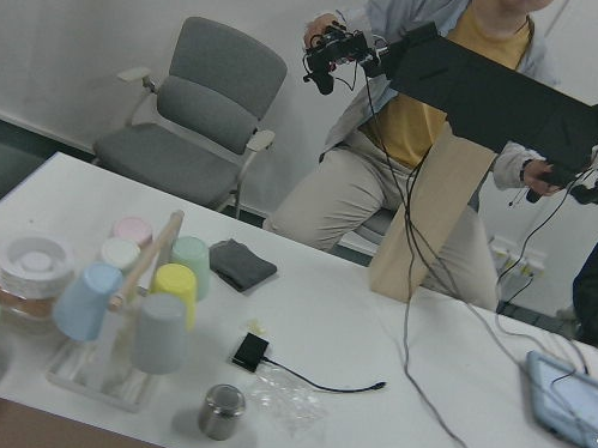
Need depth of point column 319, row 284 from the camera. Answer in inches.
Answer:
48.5 in
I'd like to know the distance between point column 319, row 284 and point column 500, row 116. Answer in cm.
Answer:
51.9 cm
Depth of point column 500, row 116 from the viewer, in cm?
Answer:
96.8 cm
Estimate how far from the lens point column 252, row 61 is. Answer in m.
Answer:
2.073 m
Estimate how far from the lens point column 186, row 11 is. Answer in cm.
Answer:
208.2 cm
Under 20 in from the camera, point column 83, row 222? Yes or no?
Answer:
no
